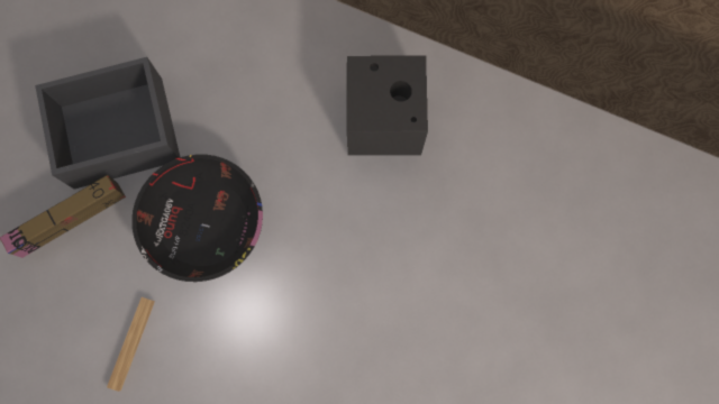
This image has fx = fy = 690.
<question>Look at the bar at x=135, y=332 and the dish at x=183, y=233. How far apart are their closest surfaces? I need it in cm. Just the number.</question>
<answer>3</answer>
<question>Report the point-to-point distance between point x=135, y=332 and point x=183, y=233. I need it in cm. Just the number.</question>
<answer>8</answer>
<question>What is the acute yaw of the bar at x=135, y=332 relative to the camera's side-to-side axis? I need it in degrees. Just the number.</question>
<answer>73</answer>
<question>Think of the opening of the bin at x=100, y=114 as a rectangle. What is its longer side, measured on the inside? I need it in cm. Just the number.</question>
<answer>8</answer>
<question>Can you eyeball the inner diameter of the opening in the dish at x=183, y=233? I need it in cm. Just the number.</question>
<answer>9</answer>
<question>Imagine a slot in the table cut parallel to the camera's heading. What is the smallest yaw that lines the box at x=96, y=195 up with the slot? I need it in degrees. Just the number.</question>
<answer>58</answer>
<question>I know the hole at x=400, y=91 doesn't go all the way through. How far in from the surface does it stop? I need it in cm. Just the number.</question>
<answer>3</answer>
